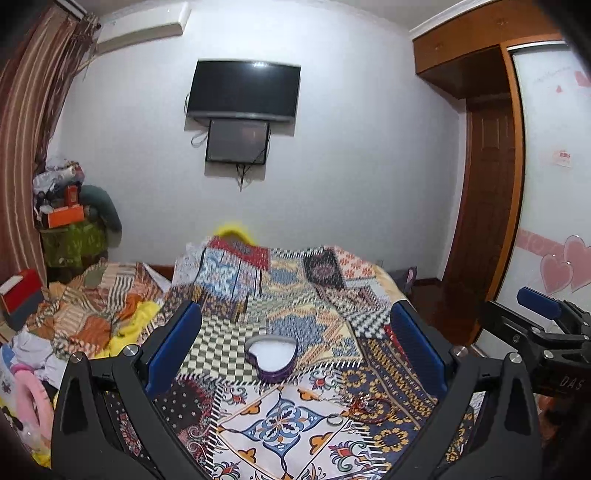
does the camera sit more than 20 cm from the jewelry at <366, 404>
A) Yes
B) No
A)
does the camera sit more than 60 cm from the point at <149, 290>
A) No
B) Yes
B)
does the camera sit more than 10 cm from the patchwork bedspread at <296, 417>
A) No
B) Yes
B)
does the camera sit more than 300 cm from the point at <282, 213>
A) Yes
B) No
B)
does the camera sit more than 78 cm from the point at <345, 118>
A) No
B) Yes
B)
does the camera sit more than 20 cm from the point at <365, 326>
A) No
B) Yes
B)
